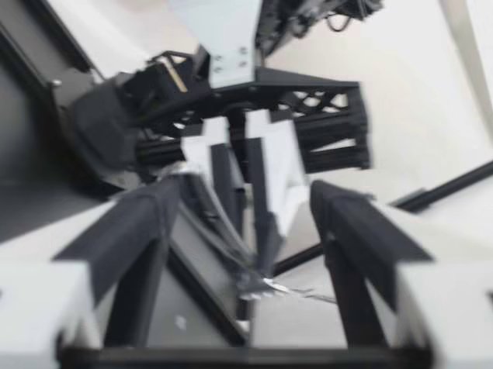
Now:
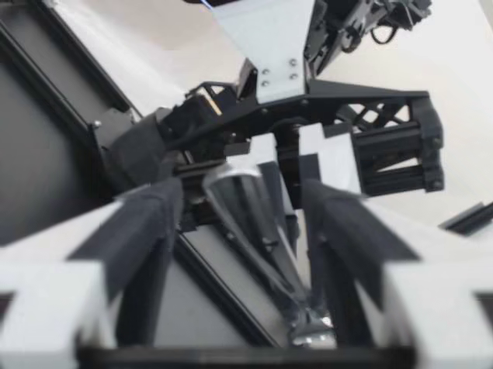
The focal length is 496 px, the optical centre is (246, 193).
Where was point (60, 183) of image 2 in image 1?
[16, 139]
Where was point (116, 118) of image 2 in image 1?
[75, 78]
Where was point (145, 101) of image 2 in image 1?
[106, 60]
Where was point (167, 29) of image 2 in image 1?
out of view
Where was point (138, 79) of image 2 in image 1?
[101, 39]
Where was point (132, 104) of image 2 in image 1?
[93, 64]
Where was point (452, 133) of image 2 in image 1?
[400, 118]
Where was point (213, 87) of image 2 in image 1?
[173, 57]
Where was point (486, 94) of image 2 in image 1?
[434, 83]
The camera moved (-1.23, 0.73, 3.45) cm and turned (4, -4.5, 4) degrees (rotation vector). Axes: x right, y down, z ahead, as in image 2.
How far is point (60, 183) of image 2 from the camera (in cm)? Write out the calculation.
Match in image 1: (16, 139)
Lens distortion: small
With the camera's turn undone = (16, 139) rotated by (-4, 4.5, -4) degrees = (61, 189)
Shift in y = 189 - 183 = 6 px, too small to triangulate
Estimated depth ≈ 55.1 cm
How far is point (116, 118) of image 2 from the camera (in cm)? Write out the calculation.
Match in image 1: (75, 78)
Lens distortion: small
With the camera's turn undone = (75, 78) rotated by (-4, 4.5, -4) degrees = (113, 127)
Shift in y = 127 - 118 = 9 px, too small to triangulate
Estimated depth ≈ 69.3 cm
